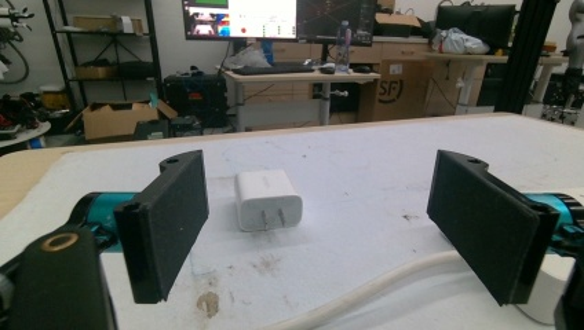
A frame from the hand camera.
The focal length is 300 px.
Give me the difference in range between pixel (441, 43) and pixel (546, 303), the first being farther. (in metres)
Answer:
With pixel (546, 303) set to zero depth, pixel (441, 43) sits at 2.17 m.
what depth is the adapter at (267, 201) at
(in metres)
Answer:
From the lens, the adapter at (267, 201) is about 0.21 m away.
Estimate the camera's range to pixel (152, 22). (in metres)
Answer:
The camera sees pixel (152, 22) at a depth of 2.52 m.
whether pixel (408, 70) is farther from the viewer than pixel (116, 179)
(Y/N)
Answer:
Y
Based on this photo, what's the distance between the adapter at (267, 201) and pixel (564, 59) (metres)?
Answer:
Measured point to point, the adapter at (267, 201) and pixel (564, 59) are 3.04 m apart.
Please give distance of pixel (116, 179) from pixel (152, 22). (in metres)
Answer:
A straight line from pixel (116, 179) to pixel (152, 22) would be 2.74 m long.
